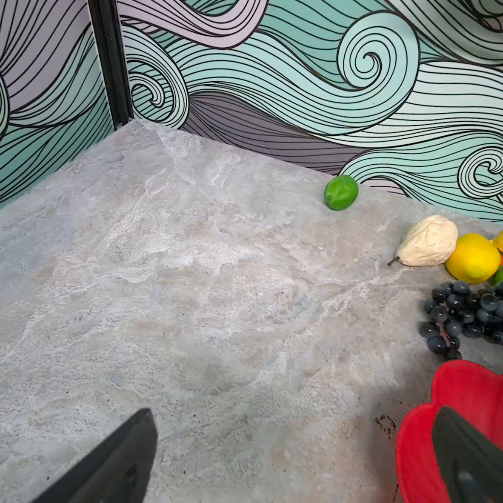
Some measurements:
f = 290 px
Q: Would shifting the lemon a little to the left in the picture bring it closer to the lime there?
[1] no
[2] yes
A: 2
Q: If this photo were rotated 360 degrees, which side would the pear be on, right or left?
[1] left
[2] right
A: 2
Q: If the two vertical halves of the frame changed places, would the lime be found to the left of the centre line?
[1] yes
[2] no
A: 1
